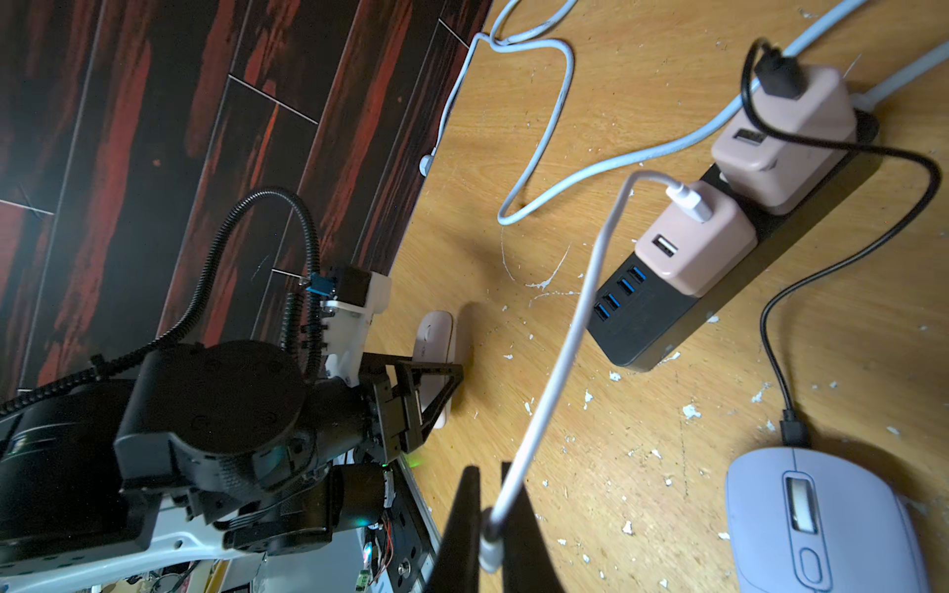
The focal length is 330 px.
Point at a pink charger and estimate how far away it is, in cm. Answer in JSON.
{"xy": [693, 242], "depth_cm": 14.8}
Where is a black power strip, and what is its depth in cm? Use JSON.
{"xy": [658, 318], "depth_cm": 19.2}
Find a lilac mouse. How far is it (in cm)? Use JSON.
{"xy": [821, 529], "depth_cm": 13.2}
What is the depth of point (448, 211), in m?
0.46
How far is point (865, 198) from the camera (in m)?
0.16
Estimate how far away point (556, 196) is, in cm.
31.2
